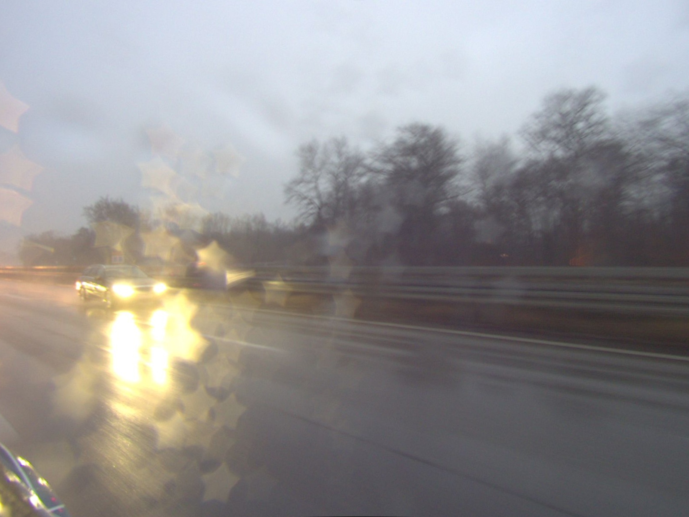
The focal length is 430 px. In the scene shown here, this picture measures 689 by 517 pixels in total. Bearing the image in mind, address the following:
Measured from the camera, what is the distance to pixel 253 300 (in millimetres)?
15529

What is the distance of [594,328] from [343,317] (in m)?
6.18

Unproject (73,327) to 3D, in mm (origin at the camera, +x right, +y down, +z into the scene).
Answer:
(-6540, 1615, 10661)

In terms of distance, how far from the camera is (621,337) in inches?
296

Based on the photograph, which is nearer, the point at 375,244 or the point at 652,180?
the point at 652,180

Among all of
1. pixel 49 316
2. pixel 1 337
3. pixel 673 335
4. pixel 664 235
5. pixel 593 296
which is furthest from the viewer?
pixel 664 235

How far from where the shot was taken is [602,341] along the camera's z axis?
7.70 metres

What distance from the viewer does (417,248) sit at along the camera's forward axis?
158 ft

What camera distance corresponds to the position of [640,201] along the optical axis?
30.2 m

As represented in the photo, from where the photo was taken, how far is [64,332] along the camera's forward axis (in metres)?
10.0

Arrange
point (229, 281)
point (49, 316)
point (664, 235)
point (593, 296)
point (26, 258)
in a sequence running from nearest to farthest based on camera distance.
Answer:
point (26, 258)
point (593, 296)
point (49, 316)
point (229, 281)
point (664, 235)

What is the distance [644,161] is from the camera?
3008 centimetres

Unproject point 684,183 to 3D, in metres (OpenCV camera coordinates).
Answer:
(21.41, -4.58, 26.19)

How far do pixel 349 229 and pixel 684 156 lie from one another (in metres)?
35.2

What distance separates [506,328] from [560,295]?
1.29 m

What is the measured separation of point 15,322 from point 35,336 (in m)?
3.51

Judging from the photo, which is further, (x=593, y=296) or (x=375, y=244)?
(x=375, y=244)

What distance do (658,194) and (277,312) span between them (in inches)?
1095

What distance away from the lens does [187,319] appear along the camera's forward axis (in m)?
12.3

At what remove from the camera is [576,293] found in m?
8.53

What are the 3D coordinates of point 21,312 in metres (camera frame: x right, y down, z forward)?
(-11.29, 1.82, 15.52)

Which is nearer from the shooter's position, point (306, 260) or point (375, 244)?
point (375, 244)

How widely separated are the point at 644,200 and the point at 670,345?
28909 mm
